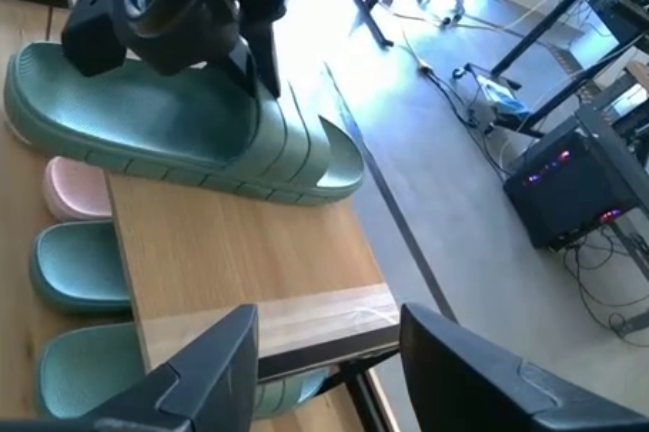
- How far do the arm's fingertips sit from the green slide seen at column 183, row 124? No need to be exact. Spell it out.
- Twenty-five centimetres.
